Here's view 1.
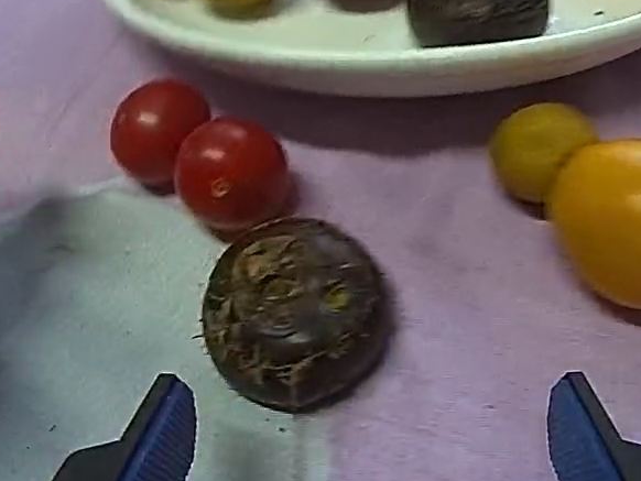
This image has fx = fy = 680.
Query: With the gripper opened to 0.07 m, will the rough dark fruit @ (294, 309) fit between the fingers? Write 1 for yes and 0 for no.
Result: 1
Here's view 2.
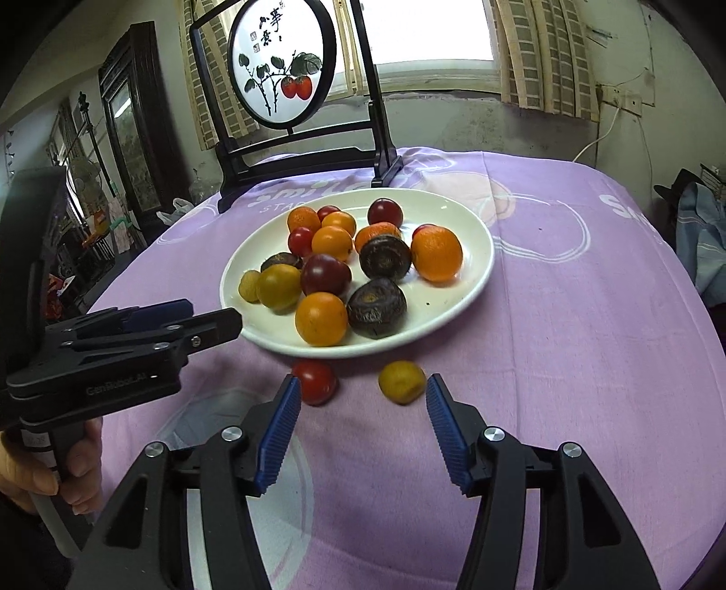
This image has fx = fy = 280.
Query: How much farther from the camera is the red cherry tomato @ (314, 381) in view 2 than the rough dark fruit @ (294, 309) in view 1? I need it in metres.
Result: 0.029 m
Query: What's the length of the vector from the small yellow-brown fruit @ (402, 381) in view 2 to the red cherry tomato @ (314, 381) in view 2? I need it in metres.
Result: 0.053 m
